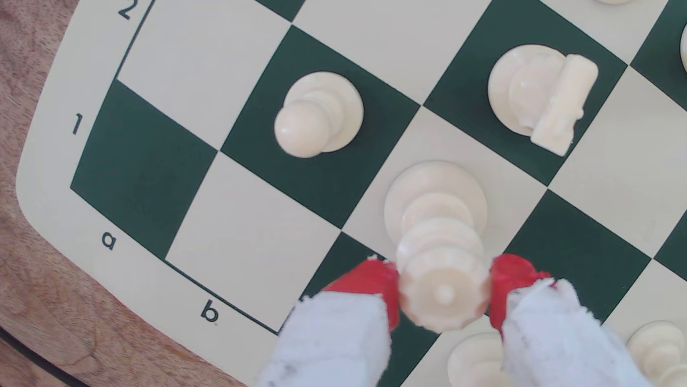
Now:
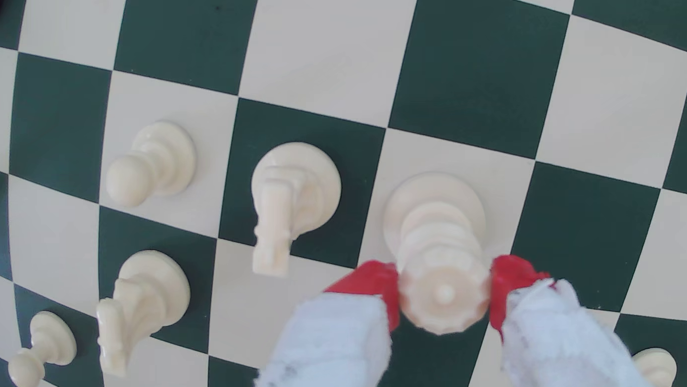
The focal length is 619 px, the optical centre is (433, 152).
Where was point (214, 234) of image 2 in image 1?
[627, 61]
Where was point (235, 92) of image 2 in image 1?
out of view
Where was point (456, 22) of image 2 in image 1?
out of view
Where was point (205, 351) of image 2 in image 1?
[546, 183]
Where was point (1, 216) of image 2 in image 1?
out of view
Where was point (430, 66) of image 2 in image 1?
out of view
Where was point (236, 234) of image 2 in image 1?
[648, 69]
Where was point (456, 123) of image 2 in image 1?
out of view
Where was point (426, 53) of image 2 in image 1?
out of view
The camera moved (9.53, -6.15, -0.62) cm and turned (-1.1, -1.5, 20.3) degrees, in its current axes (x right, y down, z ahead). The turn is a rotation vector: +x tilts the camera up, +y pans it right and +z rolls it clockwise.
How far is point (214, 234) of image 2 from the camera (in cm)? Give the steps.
Match in image 1: (627, 61)
Lens distortion: too large to triangulate
Depth by eye ≈ 14.7 cm
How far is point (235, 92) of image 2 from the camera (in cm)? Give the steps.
Match in image 1: out of view, so can't triangulate
Depth by eye ≈ 14.0 cm
